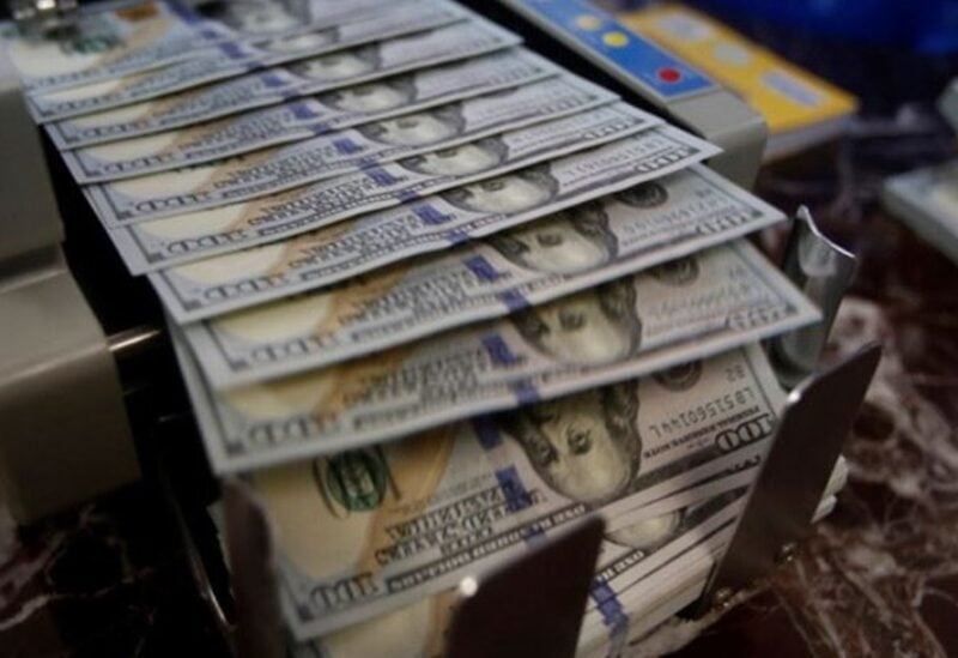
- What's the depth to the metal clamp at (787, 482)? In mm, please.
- The picture puts the metal clamp at (787, 482) at a depth of 397 mm.
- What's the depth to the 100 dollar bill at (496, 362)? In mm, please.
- The picture puts the 100 dollar bill at (496, 362) at a depth of 395 mm.
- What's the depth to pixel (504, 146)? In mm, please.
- The picture puts pixel (504, 146) at a depth of 453 mm.
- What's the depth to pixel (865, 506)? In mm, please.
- The picture puts pixel (865, 506) at a depth of 487 mm.
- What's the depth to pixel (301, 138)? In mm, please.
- The picture puts pixel (301, 138) at a depth of 458 mm.
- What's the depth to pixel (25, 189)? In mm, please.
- The picture puts pixel (25, 189) at a depth of 395 mm.
